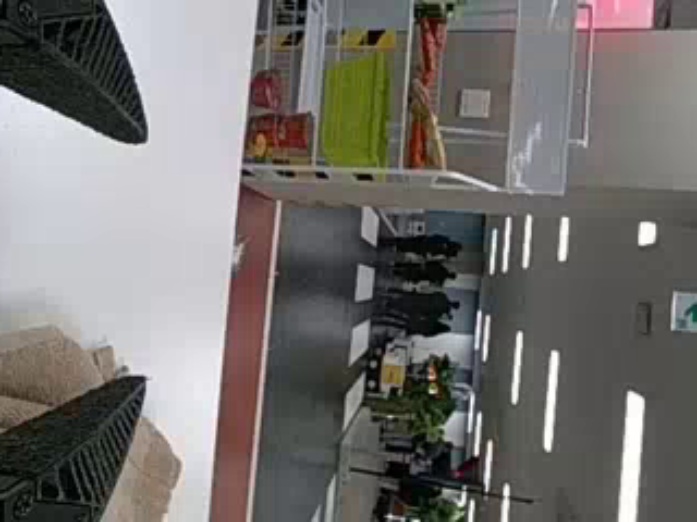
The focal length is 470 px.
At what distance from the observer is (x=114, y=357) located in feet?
1.185

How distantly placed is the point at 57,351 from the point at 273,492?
3.774 metres

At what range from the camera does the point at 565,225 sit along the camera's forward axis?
626.5cm

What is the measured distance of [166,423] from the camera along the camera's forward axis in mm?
449

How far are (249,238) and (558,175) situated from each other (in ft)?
5.778

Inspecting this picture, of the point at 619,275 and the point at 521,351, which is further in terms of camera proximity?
the point at 521,351

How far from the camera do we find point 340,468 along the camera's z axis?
6.516 metres

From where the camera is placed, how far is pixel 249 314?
9.550 feet

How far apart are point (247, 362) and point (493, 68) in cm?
214.9

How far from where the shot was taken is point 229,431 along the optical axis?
283.2 centimetres

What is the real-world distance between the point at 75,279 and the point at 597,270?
5.387m

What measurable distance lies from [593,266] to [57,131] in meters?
5.568

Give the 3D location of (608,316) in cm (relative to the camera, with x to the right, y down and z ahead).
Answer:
(248.7, 53.2, 456.9)

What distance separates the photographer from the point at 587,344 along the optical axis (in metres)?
5.104

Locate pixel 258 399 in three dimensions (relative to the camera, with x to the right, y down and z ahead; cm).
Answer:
(-60.7, 92.7, 314.1)

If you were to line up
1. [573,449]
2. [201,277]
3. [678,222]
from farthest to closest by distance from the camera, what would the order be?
[573,449] > [678,222] > [201,277]

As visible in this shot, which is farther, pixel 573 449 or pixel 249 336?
pixel 573 449

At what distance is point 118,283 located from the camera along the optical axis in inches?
14.19

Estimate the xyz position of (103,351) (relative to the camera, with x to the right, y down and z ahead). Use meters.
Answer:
(-0.180, 0.067, 0.340)

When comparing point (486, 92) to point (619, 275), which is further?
point (619, 275)

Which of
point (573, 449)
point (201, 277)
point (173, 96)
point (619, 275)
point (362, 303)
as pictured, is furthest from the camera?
point (362, 303)

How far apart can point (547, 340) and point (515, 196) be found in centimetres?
504.4

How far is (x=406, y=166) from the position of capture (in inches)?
57.67
